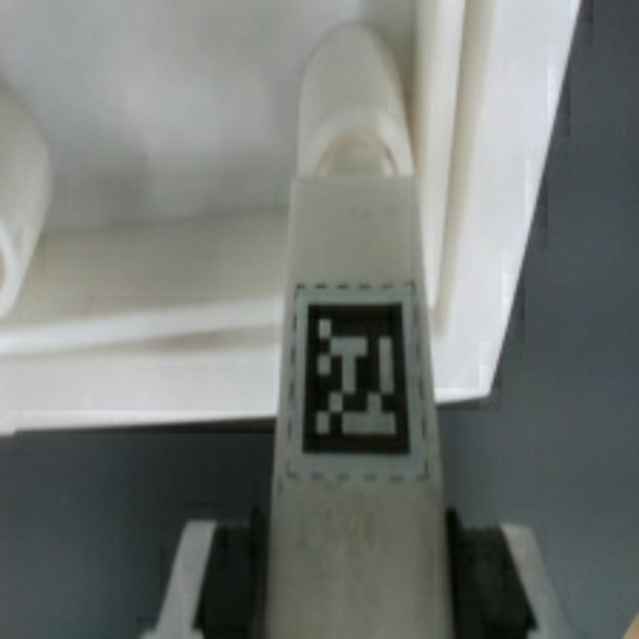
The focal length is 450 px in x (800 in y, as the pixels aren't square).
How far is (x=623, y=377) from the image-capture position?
0.213 meters

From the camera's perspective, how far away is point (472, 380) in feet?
0.546

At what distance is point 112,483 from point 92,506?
18mm

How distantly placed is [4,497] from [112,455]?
0.063 m

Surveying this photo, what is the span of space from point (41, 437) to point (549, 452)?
9.86 inches

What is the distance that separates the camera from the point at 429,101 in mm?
123

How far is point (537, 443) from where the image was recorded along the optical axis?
23.2 cm

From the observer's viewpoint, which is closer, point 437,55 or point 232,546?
point 232,546

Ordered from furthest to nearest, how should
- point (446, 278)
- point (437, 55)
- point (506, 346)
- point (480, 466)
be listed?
point (480, 466) → point (506, 346) → point (446, 278) → point (437, 55)

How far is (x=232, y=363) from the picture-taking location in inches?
6.16

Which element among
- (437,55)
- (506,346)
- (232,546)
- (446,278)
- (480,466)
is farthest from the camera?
(480,466)

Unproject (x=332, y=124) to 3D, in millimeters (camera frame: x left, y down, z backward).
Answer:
(-2, -29, -124)

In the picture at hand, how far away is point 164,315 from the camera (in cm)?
14.8

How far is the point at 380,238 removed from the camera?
3.54 inches

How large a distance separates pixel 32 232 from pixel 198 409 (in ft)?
0.200

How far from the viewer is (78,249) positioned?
0.520 feet

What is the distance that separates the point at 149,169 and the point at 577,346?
184 mm

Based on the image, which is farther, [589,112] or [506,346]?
[506,346]

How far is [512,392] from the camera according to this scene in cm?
21.4

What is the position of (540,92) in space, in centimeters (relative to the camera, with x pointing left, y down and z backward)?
(-5.8, -3.3, -12.1)

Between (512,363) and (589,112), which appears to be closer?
(589,112)

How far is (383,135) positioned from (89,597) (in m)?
0.251

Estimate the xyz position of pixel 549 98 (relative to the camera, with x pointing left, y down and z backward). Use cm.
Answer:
(-6.0, -3.3, -12.1)
